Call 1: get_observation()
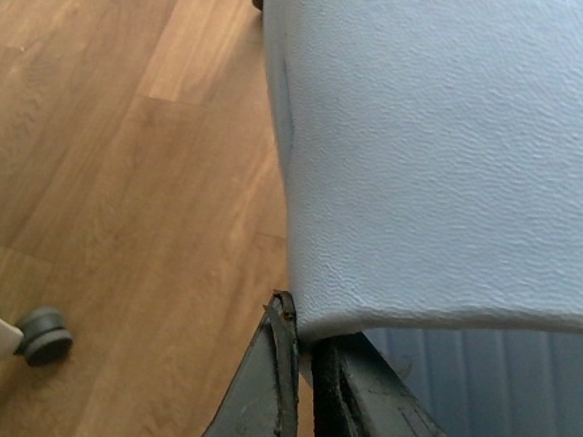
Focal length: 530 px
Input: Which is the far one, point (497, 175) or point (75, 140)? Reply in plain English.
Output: Point (75, 140), by depth.
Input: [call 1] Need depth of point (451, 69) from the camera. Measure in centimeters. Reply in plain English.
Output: Maybe 7.6 centimetres.
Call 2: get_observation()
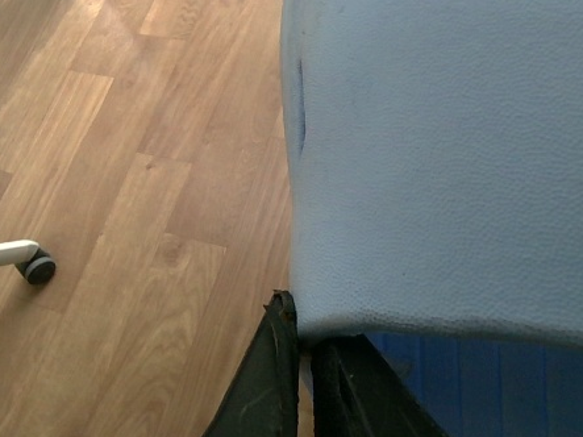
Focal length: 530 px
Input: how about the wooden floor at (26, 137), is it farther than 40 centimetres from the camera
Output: Yes
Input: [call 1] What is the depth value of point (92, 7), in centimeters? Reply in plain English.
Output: Looks like 75.3 centimetres.
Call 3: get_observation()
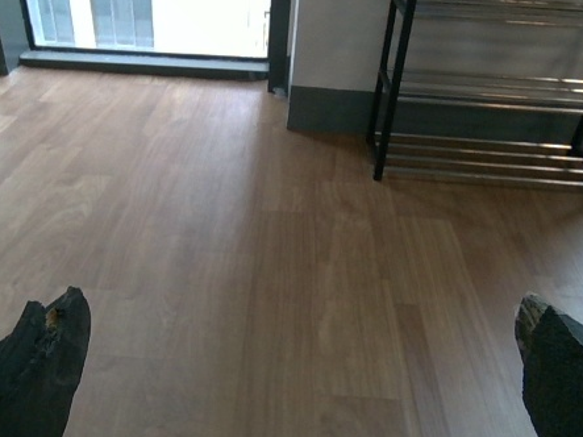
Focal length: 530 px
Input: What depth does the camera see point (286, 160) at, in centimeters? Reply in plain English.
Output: Roughly 117.7 centimetres from the viewpoint.
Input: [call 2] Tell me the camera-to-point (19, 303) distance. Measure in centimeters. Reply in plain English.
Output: Point (19, 303) sits about 74.1 centimetres away.
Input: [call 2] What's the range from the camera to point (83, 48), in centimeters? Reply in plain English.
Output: Roughly 91.7 centimetres.
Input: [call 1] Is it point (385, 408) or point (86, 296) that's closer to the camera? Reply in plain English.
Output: Point (385, 408) is the nearer one.
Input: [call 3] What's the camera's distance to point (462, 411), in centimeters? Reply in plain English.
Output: Depth: 68.2 centimetres.
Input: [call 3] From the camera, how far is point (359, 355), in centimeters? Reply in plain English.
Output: Point (359, 355) sits about 74.2 centimetres away.
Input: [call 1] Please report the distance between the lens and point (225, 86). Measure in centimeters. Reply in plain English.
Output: The camera is 65.0 centimetres from point (225, 86).
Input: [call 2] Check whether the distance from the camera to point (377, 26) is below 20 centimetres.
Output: Yes
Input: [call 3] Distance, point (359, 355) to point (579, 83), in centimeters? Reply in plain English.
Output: approx 82.4 centimetres
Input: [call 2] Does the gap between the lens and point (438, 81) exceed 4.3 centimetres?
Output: Yes
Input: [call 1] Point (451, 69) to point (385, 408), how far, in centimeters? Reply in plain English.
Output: The distance is about 4.7 centimetres.
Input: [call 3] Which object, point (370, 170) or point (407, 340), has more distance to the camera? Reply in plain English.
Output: Point (370, 170).
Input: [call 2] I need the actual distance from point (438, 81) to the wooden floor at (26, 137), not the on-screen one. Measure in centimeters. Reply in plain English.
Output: About 92.6 centimetres, straight-line.
